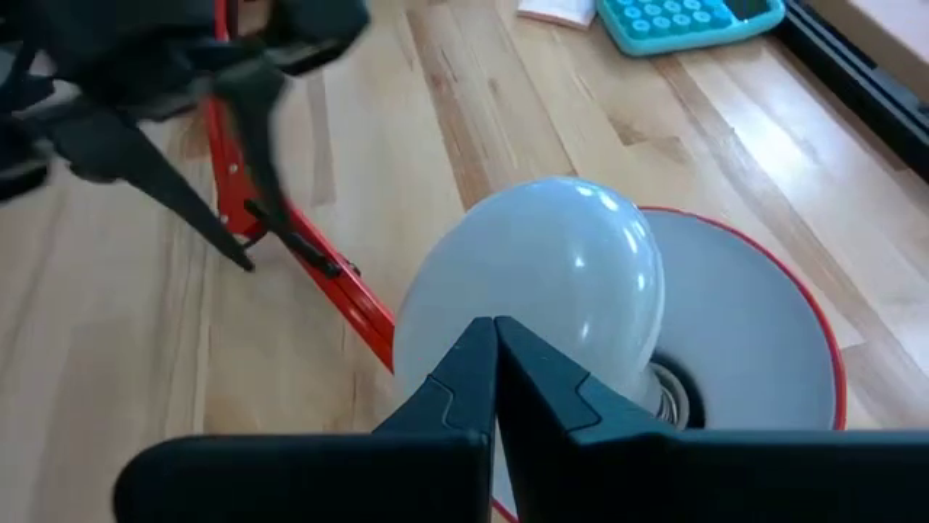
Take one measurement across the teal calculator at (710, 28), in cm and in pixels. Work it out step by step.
Real size ≈ 15.1 cm
Endpoints: (607, 28), (771, 28)
Apparent size = 771 - 607 = 164 px
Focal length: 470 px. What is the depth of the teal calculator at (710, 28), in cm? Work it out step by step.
Distance from the camera = focal length * real size / apparent size = 470 * 15.1 / 164 = 43.3 cm
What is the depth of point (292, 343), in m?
0.298
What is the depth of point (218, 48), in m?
0.191
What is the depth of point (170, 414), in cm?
27.7
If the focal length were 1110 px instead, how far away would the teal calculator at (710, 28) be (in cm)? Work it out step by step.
Distance from the camera = focal length * real size / apparent size = 1110 * 15.1 / 164 = 102.2 cm
